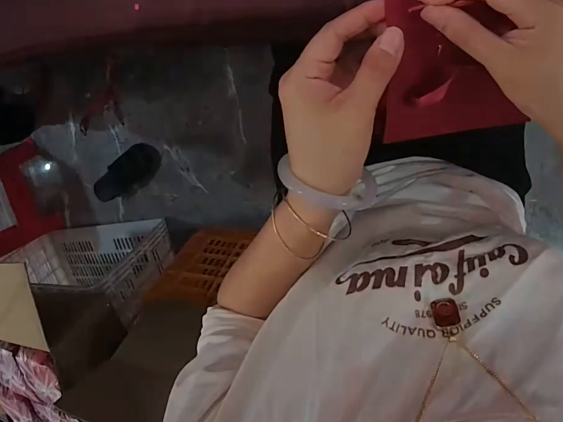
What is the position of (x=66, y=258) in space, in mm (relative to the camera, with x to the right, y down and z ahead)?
(-920, 223, 1420)

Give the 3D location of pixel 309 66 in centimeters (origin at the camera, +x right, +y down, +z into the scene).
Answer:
(1.5, -8.4, 20.8)

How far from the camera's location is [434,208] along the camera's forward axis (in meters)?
0.370

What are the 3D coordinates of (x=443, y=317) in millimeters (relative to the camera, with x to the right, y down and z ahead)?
(105, 74, 229)

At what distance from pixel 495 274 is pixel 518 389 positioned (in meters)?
0.095

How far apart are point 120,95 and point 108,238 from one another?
0.550m

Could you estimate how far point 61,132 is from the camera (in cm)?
122.1

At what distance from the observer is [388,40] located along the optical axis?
0.655 feet

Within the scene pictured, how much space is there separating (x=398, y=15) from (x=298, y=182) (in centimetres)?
11.9

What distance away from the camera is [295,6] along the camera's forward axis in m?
0.248

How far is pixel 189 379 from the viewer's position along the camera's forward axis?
26.0 centimetres

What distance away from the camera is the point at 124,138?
1.168 metres

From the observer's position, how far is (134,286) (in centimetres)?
102.1

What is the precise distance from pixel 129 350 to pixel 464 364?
74.0cm

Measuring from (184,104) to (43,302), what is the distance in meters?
0.694

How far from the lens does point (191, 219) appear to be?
1.274 meters

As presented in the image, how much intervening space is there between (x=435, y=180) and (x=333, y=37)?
26.3 centimetres

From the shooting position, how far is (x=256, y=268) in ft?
1.008
